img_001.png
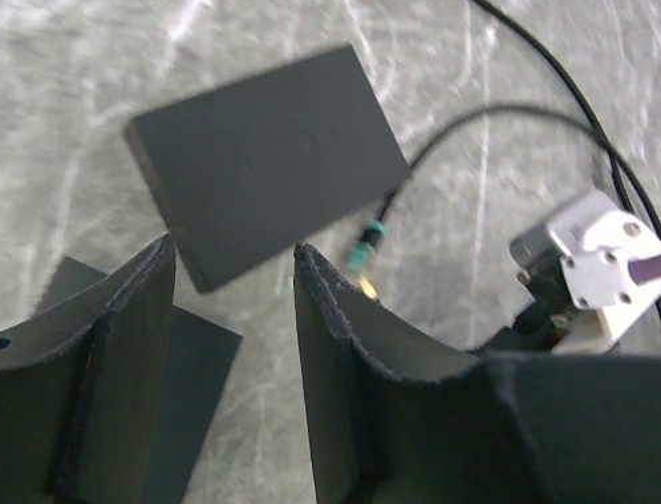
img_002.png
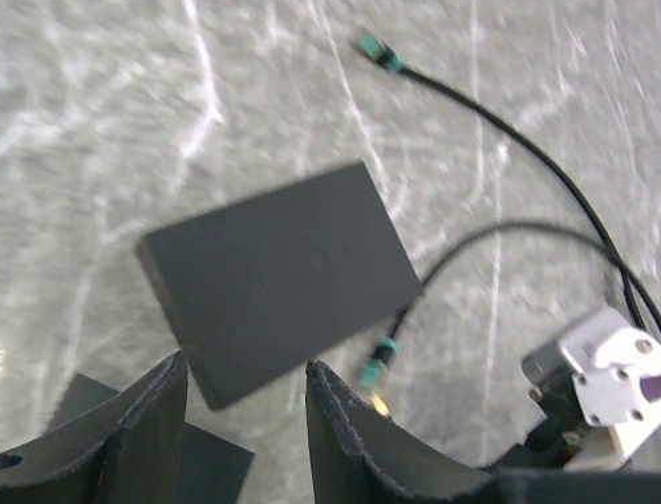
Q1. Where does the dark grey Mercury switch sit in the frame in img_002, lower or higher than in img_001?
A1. lower

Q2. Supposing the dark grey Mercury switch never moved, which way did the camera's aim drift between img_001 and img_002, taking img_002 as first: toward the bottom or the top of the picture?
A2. the bottom

